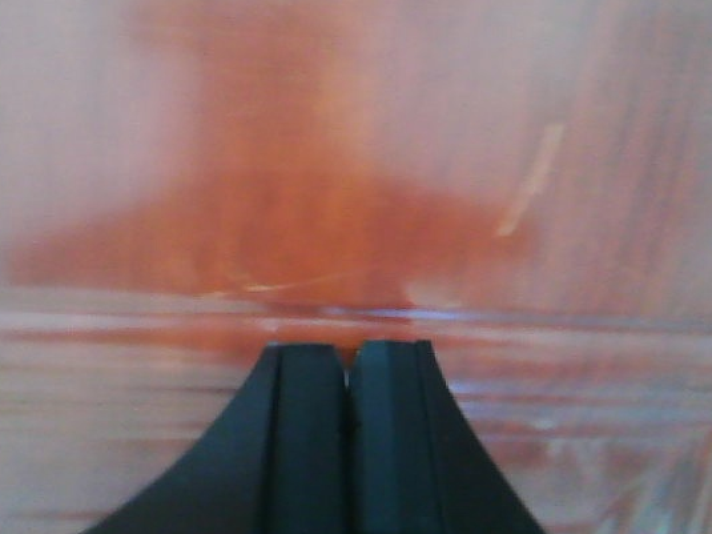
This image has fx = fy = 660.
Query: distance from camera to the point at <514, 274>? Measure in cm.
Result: 12.8
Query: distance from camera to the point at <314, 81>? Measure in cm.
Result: 11.2
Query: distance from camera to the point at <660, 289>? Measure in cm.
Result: 13.2
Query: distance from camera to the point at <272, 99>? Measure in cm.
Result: 11.2
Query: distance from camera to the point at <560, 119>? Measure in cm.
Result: 11.9
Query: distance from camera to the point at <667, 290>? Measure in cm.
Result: 13.3
